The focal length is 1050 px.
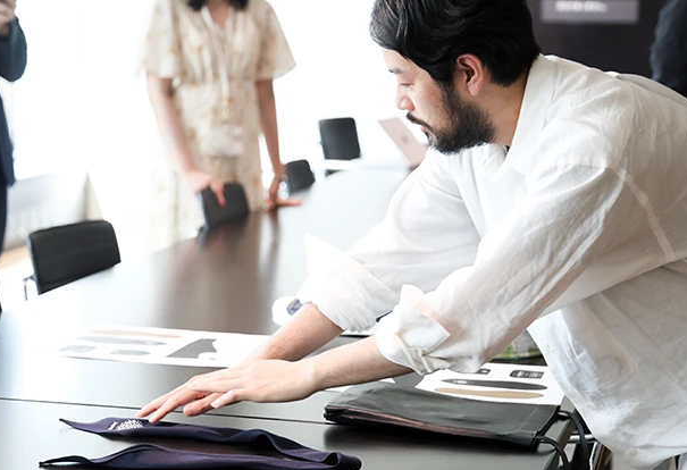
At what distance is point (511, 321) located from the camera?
1388mm

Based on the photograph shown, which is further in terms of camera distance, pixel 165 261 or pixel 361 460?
pixel 165 261

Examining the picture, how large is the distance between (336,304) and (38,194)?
15.5 feet

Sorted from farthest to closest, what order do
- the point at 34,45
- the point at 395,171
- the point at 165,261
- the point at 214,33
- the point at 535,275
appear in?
1. the point at 34,45
2. the point at 395,171
3. the point at 214,33
4. the point at 165,261
5. the point at 535,275

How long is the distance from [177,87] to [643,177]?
112 inches

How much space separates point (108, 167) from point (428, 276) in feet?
17.3

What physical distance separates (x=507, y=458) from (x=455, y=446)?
0.08 meters

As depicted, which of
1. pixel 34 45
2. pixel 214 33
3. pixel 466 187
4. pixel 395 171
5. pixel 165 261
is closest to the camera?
pixel 466 187

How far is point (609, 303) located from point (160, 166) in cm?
281

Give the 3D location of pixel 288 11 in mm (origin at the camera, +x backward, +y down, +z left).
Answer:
(-8384, -1785, 436)

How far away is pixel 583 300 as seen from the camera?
149 centimetres

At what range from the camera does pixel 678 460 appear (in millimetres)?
1649

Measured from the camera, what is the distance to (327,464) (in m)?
1.41

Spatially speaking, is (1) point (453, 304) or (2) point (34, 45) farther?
(2) point (34, 45)

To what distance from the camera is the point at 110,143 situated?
6805 mm

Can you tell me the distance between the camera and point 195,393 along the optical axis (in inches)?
63.0

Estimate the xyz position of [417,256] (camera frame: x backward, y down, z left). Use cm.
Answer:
(-185, 4, -13)

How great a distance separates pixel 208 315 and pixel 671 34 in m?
2.29

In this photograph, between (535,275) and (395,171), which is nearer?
(535,275)

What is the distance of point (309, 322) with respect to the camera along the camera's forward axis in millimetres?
1790

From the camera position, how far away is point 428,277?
1.84m

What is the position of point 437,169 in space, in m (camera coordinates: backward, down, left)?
(-1.81, -0.11, -0.16)

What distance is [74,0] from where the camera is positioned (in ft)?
20.9
